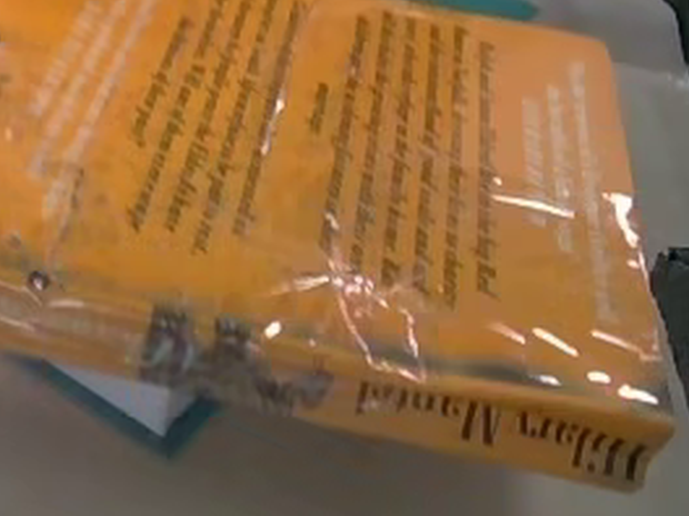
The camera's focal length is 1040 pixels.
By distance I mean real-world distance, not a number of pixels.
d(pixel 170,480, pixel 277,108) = 9.6 centimeters
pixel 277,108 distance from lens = 26.2 centimeters
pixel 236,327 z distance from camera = 21.0 centimeters
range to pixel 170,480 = 23.5 centimeters
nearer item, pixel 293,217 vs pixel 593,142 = pixel 293,217
